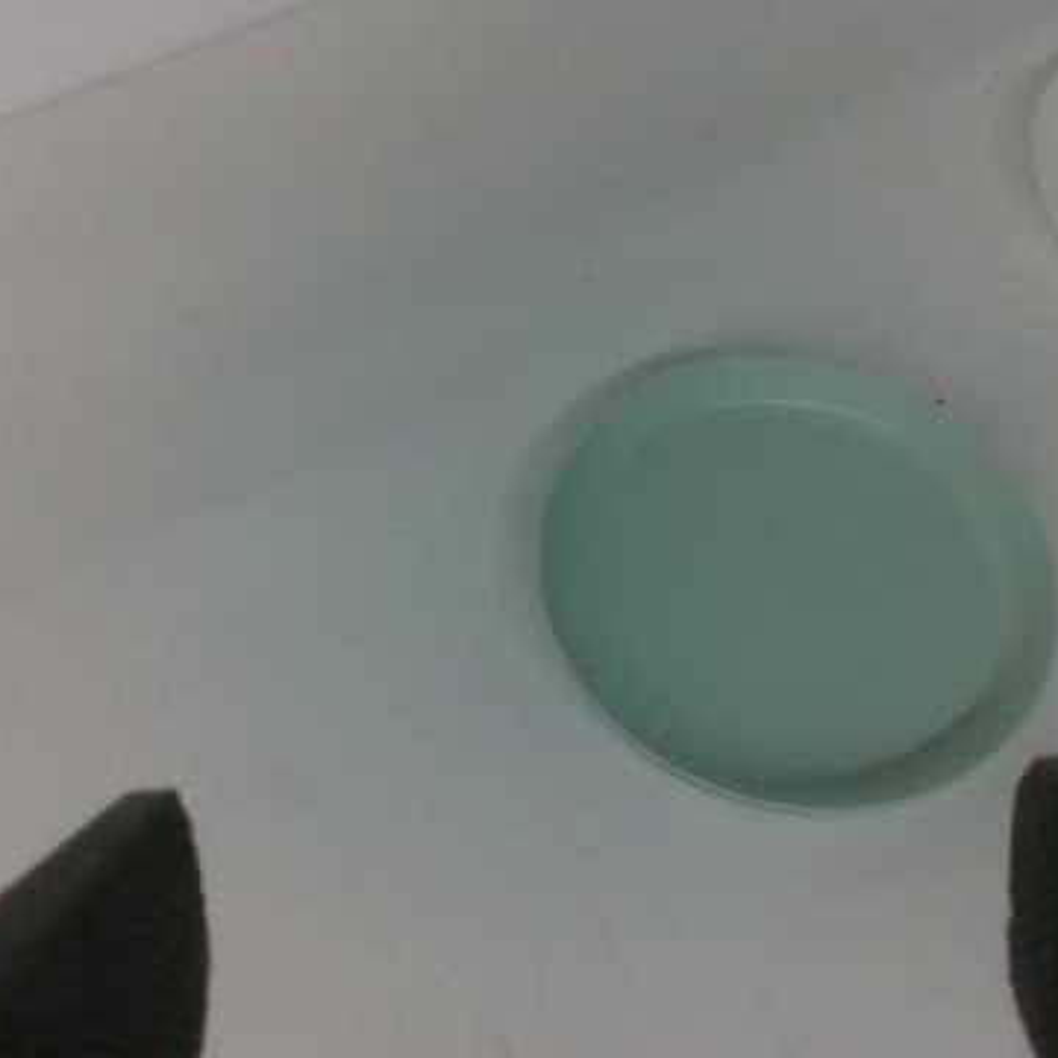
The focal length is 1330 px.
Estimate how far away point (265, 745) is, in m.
0.459
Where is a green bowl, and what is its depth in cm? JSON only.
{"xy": [794, 562], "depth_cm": 49.6}
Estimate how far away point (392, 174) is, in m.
0.601
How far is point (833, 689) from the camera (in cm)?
46.8
